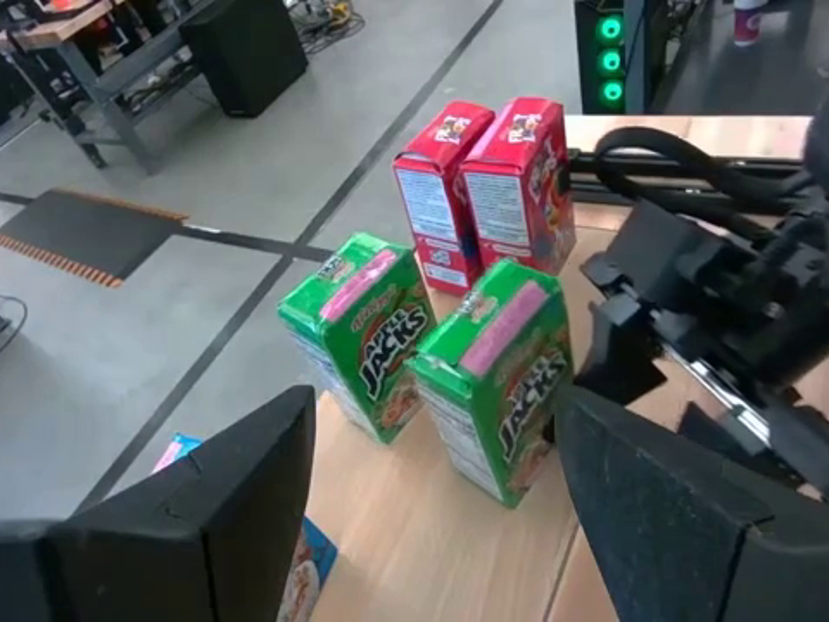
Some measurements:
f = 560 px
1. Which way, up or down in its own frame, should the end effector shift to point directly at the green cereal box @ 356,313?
down
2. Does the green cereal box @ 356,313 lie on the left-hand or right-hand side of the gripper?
left
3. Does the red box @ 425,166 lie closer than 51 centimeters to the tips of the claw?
yes
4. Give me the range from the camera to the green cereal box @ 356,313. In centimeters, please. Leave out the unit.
30.0
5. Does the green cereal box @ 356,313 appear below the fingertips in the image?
no
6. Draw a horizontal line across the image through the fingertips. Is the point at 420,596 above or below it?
below
